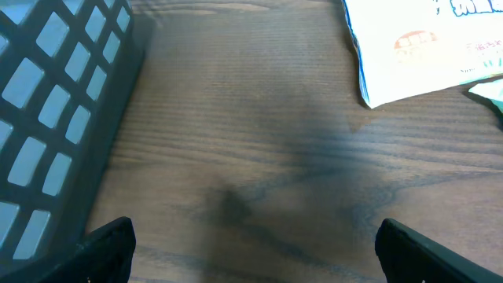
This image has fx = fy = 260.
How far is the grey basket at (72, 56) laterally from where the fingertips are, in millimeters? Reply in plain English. Maybe 115 mm to the left.
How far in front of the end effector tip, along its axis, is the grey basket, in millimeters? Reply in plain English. Around 98 mm to go.
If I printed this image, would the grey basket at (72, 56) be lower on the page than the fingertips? No.
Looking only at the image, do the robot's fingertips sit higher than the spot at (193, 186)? No.
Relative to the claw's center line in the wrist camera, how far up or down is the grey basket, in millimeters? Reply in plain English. 50 mm up relative to the gripper axis.
